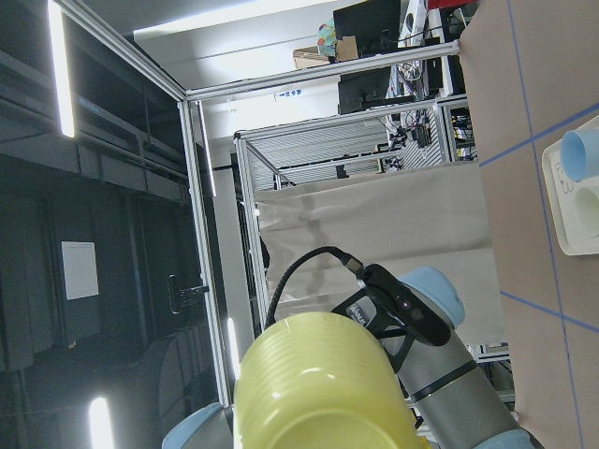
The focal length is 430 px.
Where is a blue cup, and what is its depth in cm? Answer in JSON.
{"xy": [578, 153], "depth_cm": 66.3}
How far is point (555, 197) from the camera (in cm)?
88.9
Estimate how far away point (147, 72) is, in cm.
117.2
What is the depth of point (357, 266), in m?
0.40
